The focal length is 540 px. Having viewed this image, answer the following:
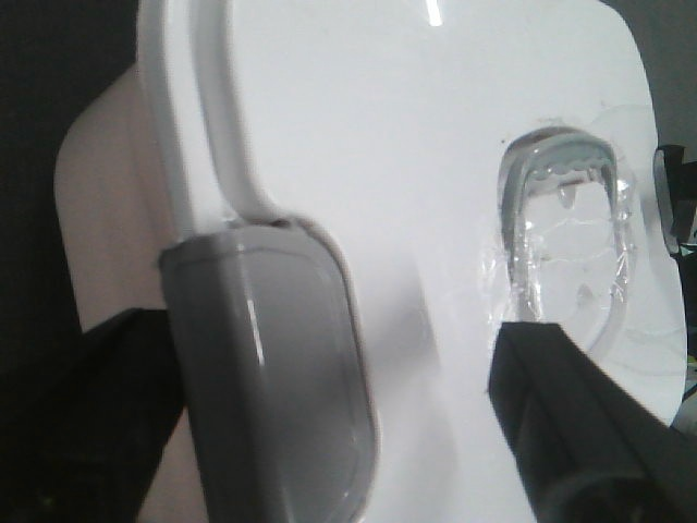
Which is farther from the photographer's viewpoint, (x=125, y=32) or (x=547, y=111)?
(x=125, y=32)

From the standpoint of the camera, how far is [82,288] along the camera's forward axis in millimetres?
182

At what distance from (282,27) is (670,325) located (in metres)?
0.246

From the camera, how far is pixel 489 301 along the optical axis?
14.2cm

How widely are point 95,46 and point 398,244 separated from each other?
0.171 m

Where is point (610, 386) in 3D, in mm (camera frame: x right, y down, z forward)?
(44, 24, 86)

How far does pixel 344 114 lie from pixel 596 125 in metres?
0.146

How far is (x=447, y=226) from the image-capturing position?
132 mm

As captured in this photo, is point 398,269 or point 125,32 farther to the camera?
point 125,32

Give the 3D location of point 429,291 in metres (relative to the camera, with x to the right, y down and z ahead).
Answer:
(0.022, 0.012, 0.124)

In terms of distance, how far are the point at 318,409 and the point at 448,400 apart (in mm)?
44

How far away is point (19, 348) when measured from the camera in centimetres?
18.8

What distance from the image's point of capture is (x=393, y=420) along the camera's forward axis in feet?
0.363

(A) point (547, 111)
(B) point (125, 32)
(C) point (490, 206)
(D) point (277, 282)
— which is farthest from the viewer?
(B) point (125, 32)

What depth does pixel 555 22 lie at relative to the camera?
198 millimetres

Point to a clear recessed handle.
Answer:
[567, 229]

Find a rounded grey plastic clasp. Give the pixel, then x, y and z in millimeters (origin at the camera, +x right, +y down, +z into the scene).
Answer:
(272,382), at (-10, 24, 87)

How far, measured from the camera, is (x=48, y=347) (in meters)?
0.194

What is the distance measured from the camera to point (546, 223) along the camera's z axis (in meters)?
0.171
